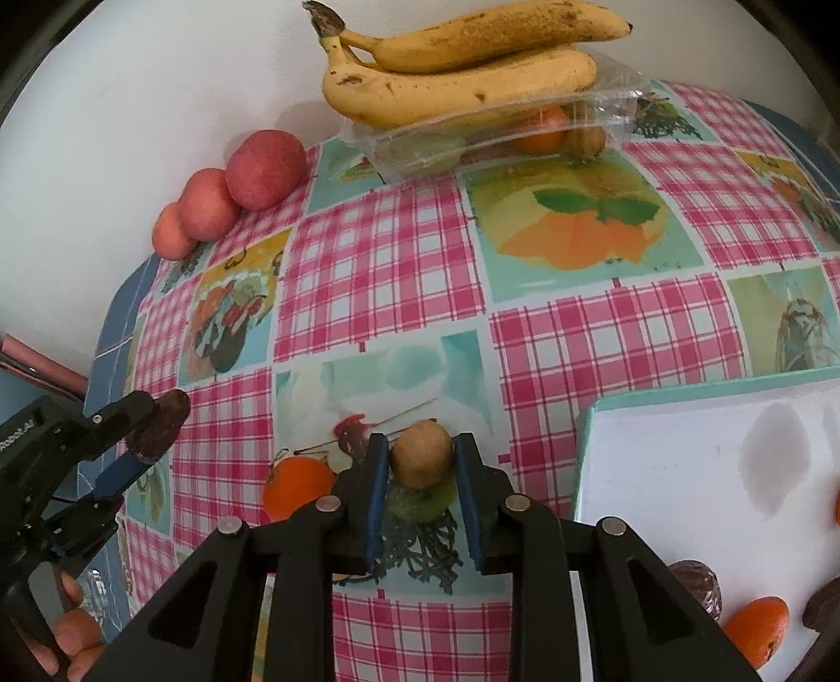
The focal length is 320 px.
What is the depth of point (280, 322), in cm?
18.8
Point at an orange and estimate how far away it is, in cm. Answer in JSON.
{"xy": [298, 479], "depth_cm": 12.1}
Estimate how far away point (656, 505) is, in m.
0.092
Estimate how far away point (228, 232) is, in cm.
27.7
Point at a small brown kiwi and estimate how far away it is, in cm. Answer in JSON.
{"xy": [421, 455], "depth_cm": 11.2}
